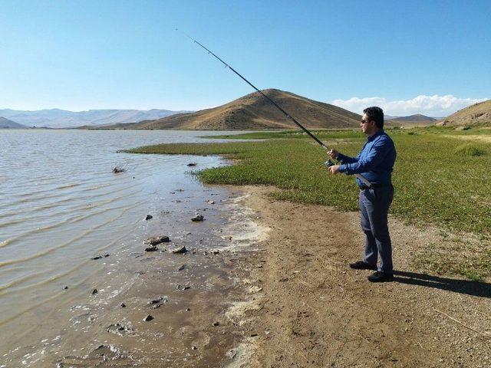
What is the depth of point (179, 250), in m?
9.06
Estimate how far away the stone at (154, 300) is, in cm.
654.3
